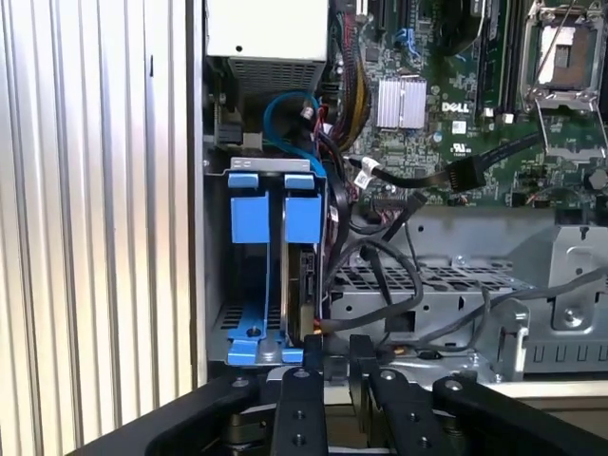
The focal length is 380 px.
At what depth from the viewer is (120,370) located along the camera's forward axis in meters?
0.38

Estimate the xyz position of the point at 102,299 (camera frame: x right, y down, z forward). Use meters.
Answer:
(-0.199, 0.067, 0.366)

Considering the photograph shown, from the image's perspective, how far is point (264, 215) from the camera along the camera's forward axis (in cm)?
21.1

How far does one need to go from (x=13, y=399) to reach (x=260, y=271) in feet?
0.93

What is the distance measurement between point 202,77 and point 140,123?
0.19 metres

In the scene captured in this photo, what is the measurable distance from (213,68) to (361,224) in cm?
20.1

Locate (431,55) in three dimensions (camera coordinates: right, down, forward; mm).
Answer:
(116, -160, 339)

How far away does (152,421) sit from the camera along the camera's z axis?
0.09m

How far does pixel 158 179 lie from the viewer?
0.36 m

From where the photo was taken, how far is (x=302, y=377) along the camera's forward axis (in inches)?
4.37

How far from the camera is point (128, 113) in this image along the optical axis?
347 mm

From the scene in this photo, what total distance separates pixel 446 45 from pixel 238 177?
0.22m

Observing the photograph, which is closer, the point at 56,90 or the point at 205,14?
the point at 205,14

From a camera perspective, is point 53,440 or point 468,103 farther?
point 53,440

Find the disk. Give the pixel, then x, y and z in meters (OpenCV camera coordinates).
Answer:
(306, 275), at (0.001, 0.026, 0.225)

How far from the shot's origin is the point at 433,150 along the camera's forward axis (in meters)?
0.35

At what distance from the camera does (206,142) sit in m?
0.21

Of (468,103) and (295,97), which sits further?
(468,103)
